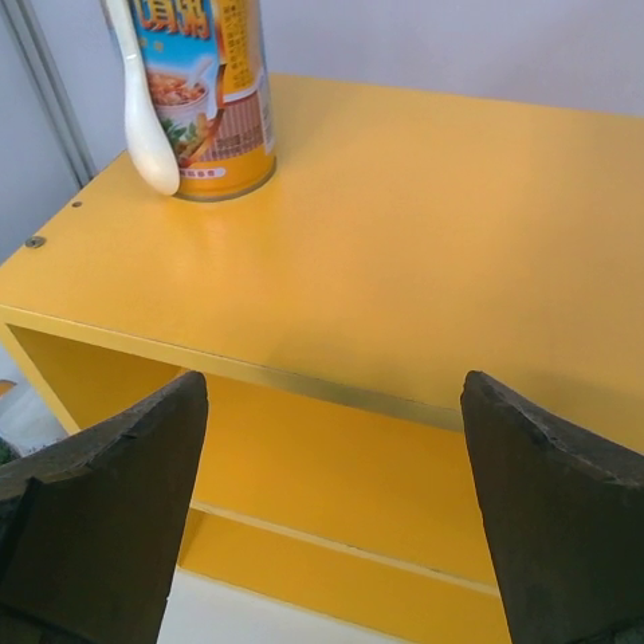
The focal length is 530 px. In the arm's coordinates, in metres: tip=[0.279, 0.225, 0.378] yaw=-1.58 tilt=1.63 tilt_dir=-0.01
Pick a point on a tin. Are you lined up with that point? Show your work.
Tin: pixel (203, 46)
Spot straight below the gripper: (334, 433)
Error right in the picture ≈ -0.051 m
Error up in the picture ≈ 0.131 m
Picture right, in the arm's axes = (cos(yaw), sin(yaw)) = (cos(-1.58), sin(-1.58)) = (-0.009, -1.000)
Picture up, in the arm's axes = (-sin(yaw), cos(yaw)) = (1.000, -0.009)
Move = error right × picture right + error up × picture up = -0.051 × (-0.009, -1.000) + 0.131 × (1.000, -0.009) = (0.131, 0.050) m
Target = tip + move = (0.279, 0.225) + (0.131, 0.050) = (0.410, 0.275) m
Length of the move = √(0.131² + 0.050²) = 0.140 m
Lined up (within 0.02 m)? 0.140 ≥ 0.02, so no
